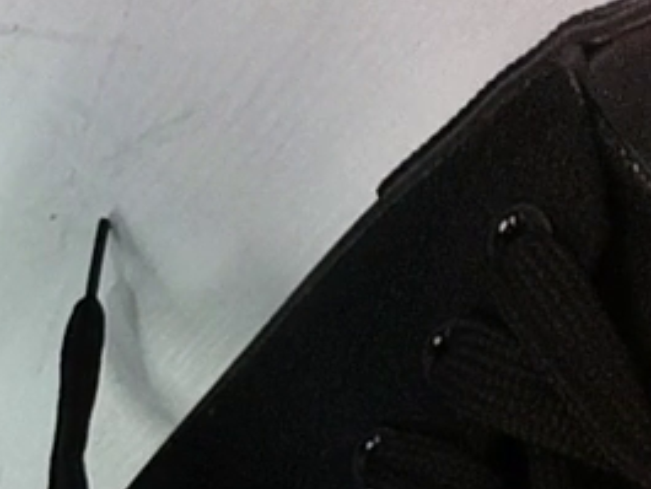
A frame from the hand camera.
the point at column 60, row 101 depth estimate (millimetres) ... 194
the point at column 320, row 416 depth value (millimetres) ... 116
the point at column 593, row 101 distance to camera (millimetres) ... 101
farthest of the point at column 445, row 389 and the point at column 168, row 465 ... point at column 168, row 465
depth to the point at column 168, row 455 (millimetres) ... 132
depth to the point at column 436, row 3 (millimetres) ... 152
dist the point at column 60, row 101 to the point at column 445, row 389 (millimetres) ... 131
